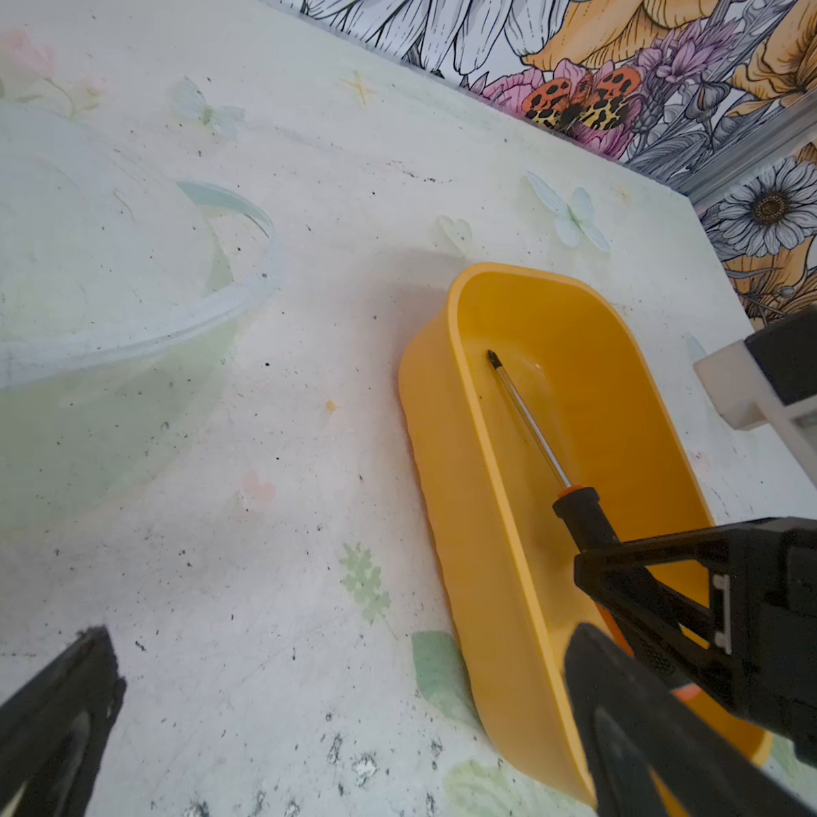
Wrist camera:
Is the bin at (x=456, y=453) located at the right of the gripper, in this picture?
yes
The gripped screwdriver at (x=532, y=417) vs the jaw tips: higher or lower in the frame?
higher
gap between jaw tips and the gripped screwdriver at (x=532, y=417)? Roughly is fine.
10in
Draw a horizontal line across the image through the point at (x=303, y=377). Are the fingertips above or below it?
below
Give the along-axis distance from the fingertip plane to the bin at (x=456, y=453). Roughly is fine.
5in
